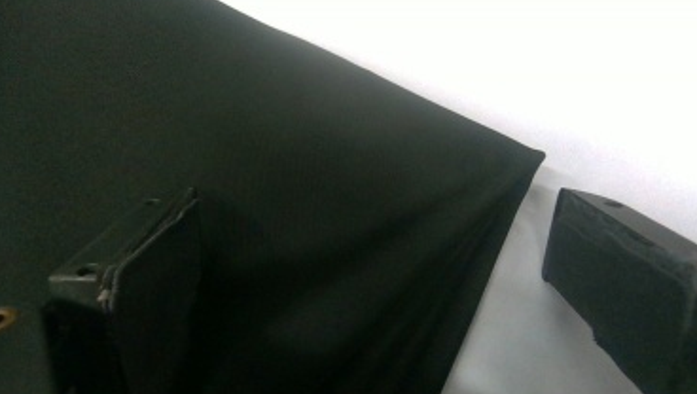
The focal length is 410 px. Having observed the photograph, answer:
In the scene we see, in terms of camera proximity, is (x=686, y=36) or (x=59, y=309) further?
(x=686, y=36)

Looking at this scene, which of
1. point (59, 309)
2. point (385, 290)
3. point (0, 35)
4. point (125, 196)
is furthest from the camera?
point (0, 35)

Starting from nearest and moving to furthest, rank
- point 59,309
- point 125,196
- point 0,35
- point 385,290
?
point 59,309 → point 385,290 → point 125,196 → point 0,35

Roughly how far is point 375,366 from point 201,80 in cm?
10.1

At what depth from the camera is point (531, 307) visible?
116mm

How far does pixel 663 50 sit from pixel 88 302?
16.1cm

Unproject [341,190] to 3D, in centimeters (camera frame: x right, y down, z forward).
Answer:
(-0.2, -0.2, 11.1)

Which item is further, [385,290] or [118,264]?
[385,290]

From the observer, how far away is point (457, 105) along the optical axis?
0.372 feet

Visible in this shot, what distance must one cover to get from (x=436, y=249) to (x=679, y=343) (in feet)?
0.157

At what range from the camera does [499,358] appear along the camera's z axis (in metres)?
0.113

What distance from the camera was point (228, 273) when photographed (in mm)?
109

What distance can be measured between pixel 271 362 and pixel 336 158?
56 millimetres

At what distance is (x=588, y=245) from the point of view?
0.080m

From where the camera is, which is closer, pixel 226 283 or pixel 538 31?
pixel 226 283

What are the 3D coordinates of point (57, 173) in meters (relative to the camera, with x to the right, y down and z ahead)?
(-0.099, -0.008, 0.135)

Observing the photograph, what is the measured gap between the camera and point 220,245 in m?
0.111

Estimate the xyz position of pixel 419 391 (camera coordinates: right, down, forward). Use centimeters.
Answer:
(1.6, 4.5, 9.7)

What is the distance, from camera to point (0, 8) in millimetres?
160

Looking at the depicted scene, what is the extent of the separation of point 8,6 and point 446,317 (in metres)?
0.203

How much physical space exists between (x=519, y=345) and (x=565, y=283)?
3.5 cm

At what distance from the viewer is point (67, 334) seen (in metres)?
0.061

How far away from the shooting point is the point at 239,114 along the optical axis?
12.3cm
